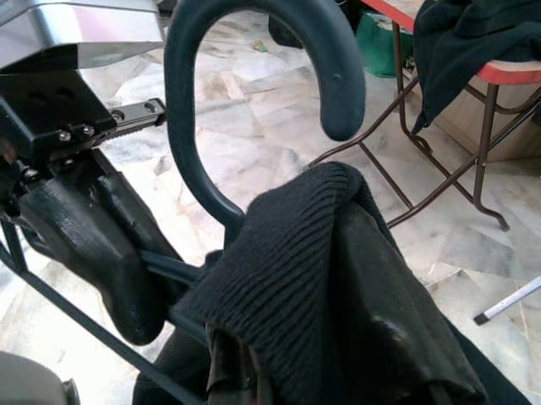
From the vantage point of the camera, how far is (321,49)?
0.072 meters

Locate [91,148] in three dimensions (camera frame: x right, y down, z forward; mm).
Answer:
(-80, -23, 149)

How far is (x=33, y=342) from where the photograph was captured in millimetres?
806

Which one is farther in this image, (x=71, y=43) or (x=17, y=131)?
(x=17, y=131)

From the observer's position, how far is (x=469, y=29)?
46.4 cm

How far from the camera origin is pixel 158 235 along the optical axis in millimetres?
142

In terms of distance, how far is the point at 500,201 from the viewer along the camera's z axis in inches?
47.83

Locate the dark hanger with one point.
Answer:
(180, 101)

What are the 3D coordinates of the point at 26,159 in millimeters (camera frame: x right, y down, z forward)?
(-94, -16, 129)

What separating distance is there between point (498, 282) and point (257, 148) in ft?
3.037

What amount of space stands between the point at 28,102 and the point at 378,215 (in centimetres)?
13.1

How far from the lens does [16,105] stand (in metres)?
0.123

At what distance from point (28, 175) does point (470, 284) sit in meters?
1.113

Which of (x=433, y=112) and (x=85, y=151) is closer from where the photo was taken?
(x=85, y=151)

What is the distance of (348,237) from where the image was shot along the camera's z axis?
0.218 feet

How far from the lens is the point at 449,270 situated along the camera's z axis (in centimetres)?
100.7

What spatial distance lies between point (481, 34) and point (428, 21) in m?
0.082

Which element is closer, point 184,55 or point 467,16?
point 184,55
